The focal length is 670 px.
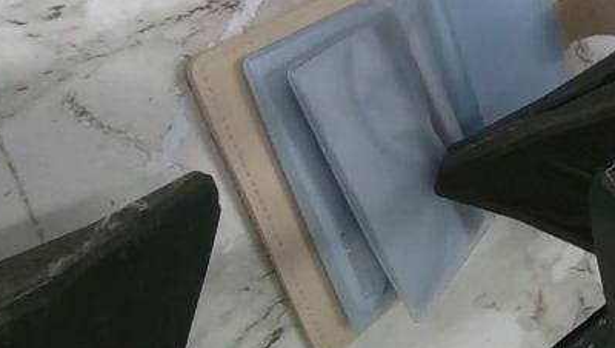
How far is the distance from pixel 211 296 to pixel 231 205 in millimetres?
26

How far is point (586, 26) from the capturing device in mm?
254

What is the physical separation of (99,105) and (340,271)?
0.285 feet

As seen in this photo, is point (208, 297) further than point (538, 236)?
No

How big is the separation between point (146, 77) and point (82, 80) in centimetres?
1.5

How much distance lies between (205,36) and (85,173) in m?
0.047

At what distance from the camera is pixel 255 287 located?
20.6 cm

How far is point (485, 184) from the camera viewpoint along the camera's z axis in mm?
205

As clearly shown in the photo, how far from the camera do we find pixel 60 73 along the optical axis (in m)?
0.171

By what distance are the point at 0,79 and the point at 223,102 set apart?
54 mm

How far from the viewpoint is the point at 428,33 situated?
0.222 m

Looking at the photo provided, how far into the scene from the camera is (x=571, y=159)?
0.611 ft

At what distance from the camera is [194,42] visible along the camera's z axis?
0.614 ft

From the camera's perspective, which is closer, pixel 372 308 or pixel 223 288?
pixel 223 288

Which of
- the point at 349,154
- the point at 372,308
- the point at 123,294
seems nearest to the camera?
the point at 123,294

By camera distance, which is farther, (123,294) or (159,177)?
(159,177)

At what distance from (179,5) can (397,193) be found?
0.087m

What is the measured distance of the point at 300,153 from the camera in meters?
0.204

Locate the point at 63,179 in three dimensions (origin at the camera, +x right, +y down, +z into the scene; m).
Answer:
(-0.057, 0.001, 0.175)

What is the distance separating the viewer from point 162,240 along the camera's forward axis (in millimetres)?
126

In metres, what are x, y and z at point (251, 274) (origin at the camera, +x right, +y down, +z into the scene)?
(-0.015, 0.029, 0.204)

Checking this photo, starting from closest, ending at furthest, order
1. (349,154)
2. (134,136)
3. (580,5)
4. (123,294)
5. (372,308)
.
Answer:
(123,294)
(134,136)
(349,154)
(372,308)
(580,5)

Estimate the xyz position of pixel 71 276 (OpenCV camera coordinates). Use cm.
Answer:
(-3.0, 1.3, 9.7)
